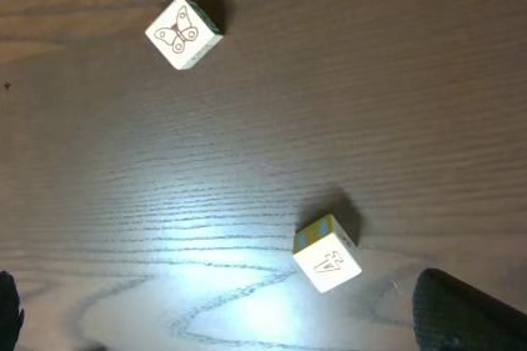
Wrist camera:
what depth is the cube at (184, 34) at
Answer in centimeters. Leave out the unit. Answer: 22.9
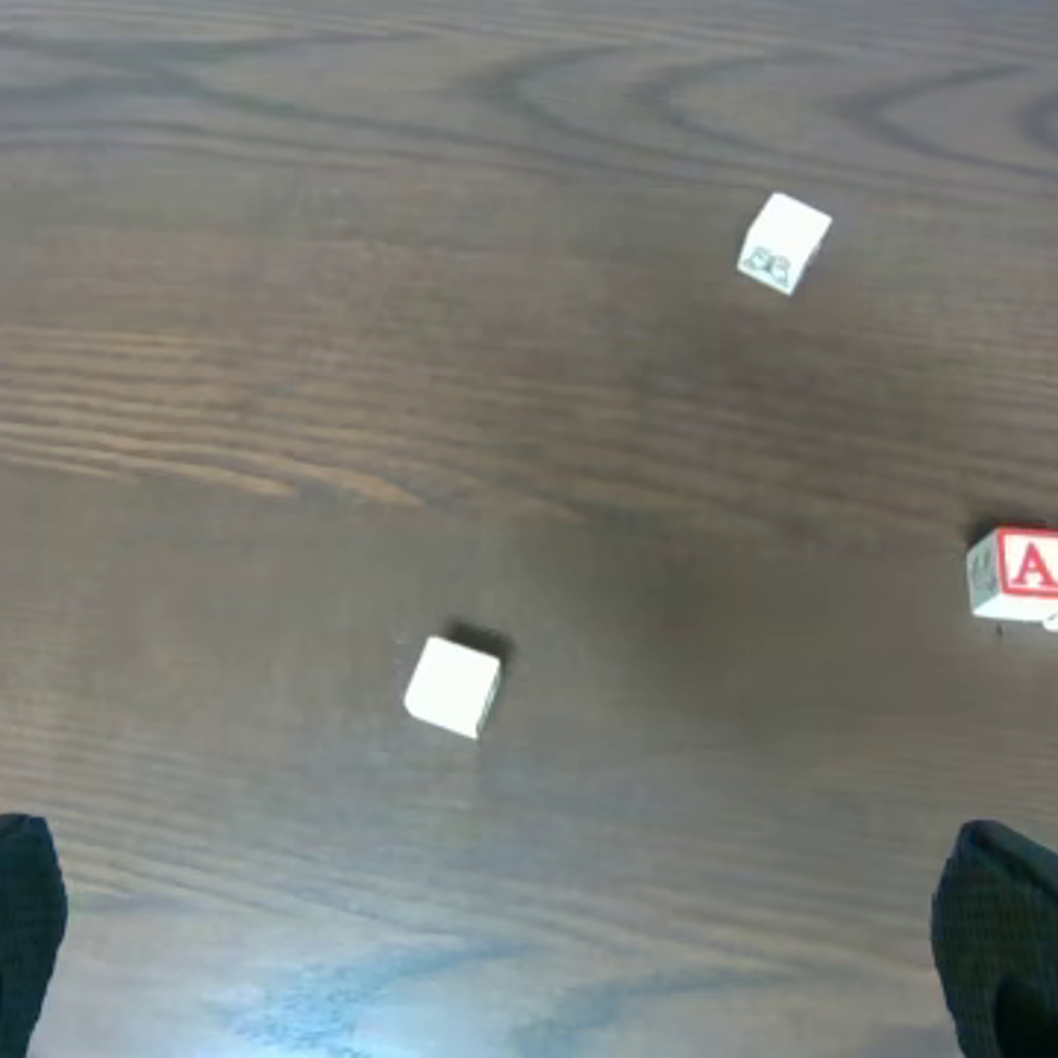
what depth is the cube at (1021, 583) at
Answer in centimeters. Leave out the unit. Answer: 38.6
